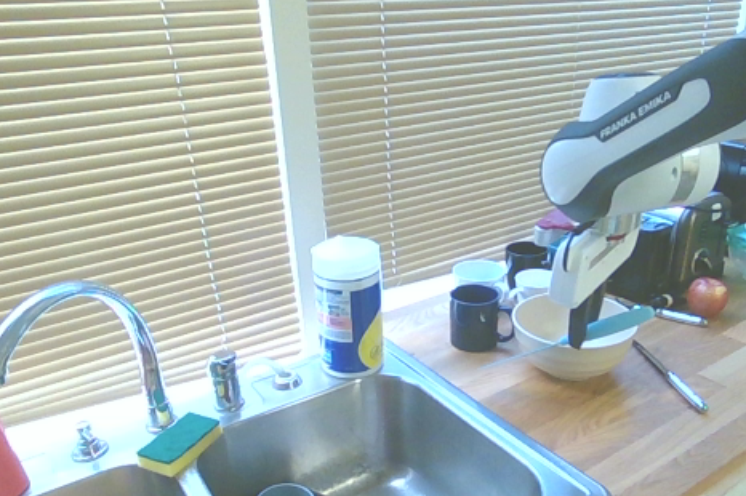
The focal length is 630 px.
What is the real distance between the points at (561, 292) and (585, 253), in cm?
5.2
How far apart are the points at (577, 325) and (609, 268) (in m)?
0.086
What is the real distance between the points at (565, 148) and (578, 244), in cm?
15.0
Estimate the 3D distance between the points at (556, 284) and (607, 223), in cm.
9.2
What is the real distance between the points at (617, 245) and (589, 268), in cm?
8.4
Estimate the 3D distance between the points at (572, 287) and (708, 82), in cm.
29.8
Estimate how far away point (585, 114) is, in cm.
70.8
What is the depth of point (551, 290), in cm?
74.3
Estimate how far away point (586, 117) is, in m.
0.706
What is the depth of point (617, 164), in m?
0.558
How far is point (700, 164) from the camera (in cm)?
61.5
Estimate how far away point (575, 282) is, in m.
0.723
